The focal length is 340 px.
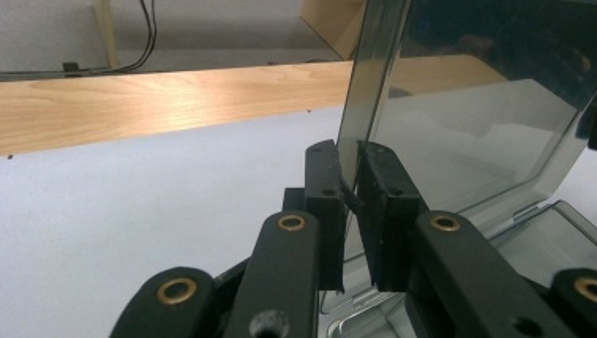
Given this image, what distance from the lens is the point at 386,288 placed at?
3.17 inches

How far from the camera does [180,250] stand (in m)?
0.181

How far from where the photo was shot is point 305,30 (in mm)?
2056

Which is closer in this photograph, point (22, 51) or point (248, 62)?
point (22, 51)

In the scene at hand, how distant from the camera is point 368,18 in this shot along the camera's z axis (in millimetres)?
89

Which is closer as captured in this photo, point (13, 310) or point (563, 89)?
point (13, 310)

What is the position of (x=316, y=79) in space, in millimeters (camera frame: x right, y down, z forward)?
(20, -98, 377)

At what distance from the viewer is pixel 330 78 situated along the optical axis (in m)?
0.388

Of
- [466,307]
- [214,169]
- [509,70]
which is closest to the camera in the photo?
[466,307]

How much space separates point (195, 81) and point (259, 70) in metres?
0.072

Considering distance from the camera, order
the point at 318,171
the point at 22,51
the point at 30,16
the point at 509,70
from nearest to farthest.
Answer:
the point at 318,171, the point at 509,70, the point at 22,51, the point at 30,16

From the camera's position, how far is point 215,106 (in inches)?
11.91

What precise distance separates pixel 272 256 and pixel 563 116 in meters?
0.220

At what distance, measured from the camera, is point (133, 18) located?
166.7 centimetres

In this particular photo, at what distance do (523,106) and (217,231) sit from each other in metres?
0.181

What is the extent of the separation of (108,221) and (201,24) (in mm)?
1854

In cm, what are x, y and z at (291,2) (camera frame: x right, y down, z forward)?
(-4.7, -112.5, 230.0)

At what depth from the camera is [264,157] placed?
0.797 feet

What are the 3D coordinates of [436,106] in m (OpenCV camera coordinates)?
(0.059, -0.027, 0.144)

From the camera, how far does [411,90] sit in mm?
128

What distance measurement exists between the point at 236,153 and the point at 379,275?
0.173m

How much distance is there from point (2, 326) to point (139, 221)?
6.6 cm

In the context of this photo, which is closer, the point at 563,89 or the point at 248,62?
the point at 563,89
